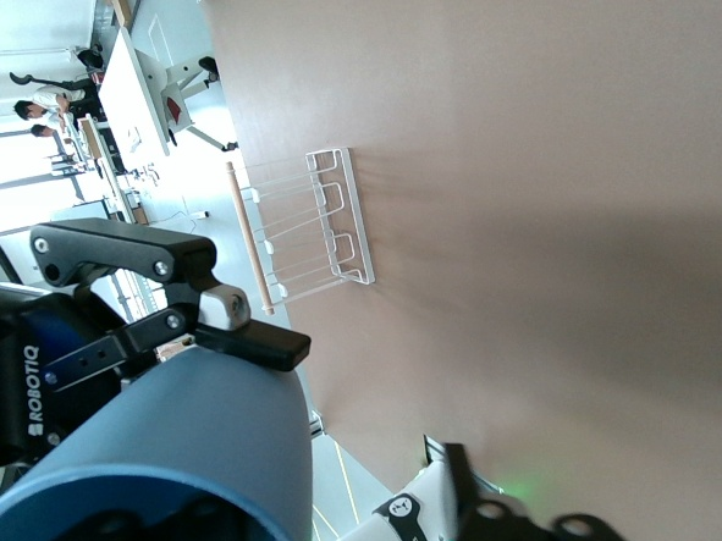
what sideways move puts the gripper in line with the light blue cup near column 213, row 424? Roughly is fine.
4 cm left.
